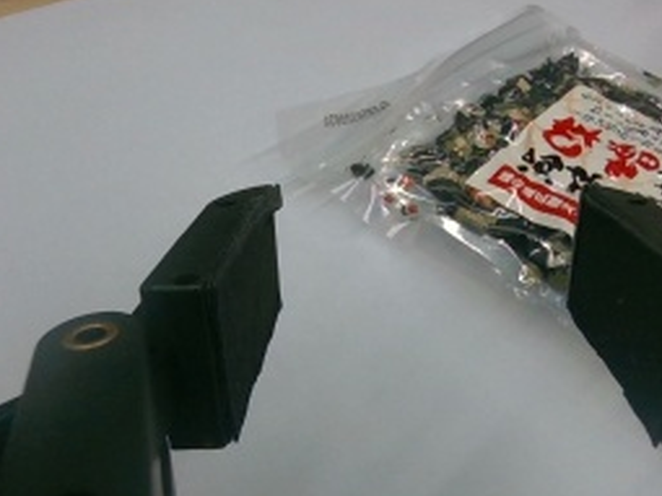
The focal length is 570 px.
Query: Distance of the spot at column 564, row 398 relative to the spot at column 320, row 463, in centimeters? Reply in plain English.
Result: Straight-line distance, the spot at column 320, row 463 to the spot at column 564, row 398: 8.1cm.
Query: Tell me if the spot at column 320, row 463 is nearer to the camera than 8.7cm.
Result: No.
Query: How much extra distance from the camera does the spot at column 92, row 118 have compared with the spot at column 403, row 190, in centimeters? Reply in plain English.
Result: Relative to the spot at column 403, row 190, the spot at column 92, row 118 is further back by 4.4cm.
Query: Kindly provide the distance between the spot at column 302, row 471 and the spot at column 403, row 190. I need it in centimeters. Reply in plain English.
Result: The spot at column 302, row 471 and the spot at column 403, row 190 sit about 11.2cm from each other.
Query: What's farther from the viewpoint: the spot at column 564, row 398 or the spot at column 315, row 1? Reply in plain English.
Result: Out of the spot at column 564, row 398 and the spot at column 315, row 1, the one further from the camera is the spot at column 315, row 1.
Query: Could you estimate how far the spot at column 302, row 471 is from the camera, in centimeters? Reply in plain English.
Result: The distance from the camera to the spot at column 302, row 471 comes out to 16.3cm.
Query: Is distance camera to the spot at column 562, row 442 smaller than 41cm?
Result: Yes.
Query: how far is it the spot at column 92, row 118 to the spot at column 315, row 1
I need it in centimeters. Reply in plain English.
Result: The distance separating the spot at column 92, row 118 and the spot at column 315, row 1 is roughly 15.2cm.
